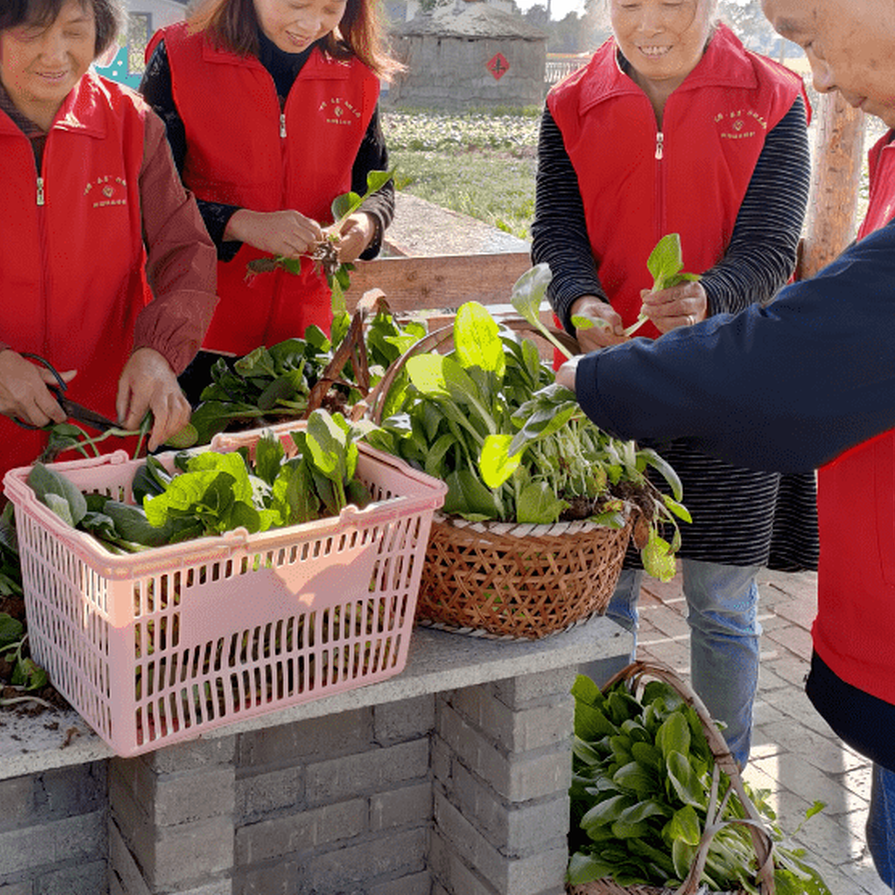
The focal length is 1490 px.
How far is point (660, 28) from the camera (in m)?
2.23
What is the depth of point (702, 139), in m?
2.25
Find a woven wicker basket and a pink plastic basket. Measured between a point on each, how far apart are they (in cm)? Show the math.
Woven wicker basket: at (511, 554), depth: about 156.8 cm
Pink plastic basket: at (221, 606), depth: about 139.4 cm
Difference across the image: about 29.8 cm
Depth difference = 156.8 - 139.4 = 17.4 cm
Total distance = sqrt(difference across the image^2 + depth difference^2) = sqrt(29.8^2 + 17.4^2) = 34.5 cm
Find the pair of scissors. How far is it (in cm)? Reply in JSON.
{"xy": [68, 403], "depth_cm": 179.6}
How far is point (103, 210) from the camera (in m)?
2.05
